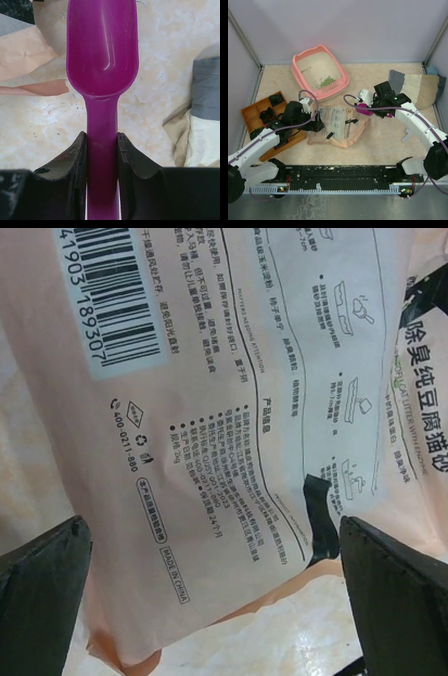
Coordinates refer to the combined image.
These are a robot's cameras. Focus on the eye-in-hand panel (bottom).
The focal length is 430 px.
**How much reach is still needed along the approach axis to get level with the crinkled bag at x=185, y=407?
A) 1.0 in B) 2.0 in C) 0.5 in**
B

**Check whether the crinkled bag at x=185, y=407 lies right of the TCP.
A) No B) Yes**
A

